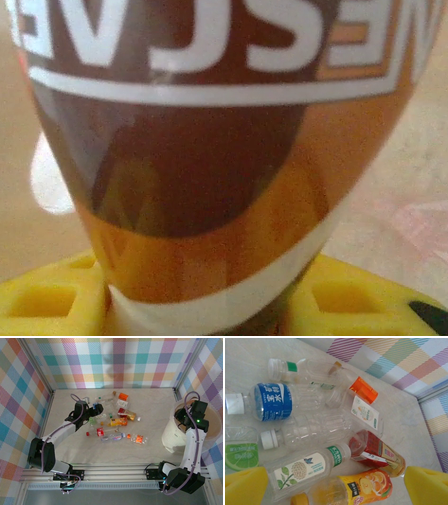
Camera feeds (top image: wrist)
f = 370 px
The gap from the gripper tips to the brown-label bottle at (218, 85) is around 6.1 cm.
